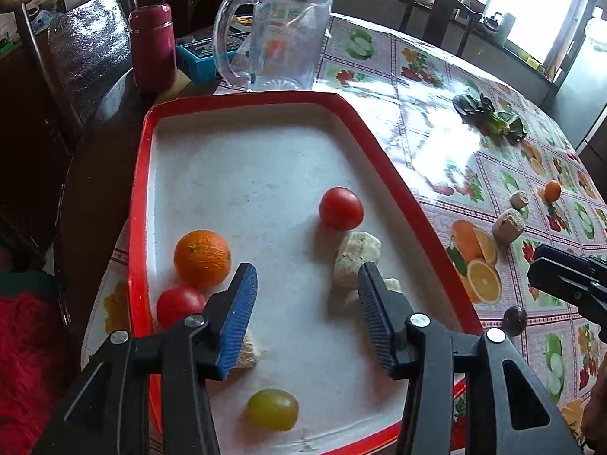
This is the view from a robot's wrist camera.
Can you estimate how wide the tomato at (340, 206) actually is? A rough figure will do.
3 cm.
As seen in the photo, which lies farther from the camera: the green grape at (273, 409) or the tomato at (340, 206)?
The tomato.
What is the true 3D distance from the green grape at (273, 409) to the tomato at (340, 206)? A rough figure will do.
14 cm.
